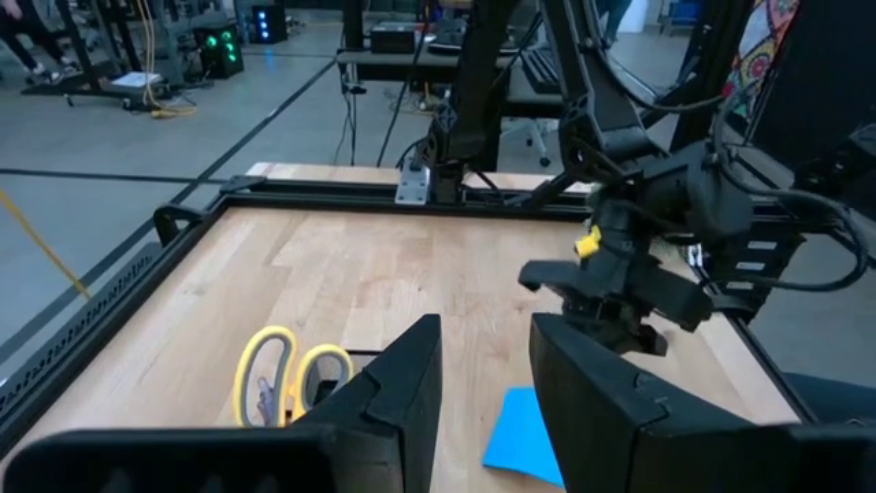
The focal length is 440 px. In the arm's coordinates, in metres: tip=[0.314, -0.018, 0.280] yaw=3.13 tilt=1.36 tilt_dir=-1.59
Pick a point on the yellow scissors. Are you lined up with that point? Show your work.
Yellow scissors: at (271, 395)
Going straight down, the gripper lands: below the image
Offset right in the image ≈ -0.114 m
Offset up in the image ≈ 0.111 m
Image right, in the arm's axes = (cos(yaw), sin(yaw)) = (cos(3.13), sin(3.13)) = (-1.000, 0.012)
Image up, in the arm's axes = (-sin(yaw), cos(yaw)) = (-0.012, -1.000)
Move = offset right × image right + offset up × image up = -0.114 × (-1.000, 0.012) + 0.111 × (-0.012, -1.000) = (0.113, -0.112) m
Target = tip + move = (0.314, -0.018) + (0.113, -0.112) = (0.427, -0.130) m
Length of the move = √(0.113² + (-0.112)²) = 0.159 m
Lined up (within 0.02 m)? 0.159 ≥ 0.02, so no
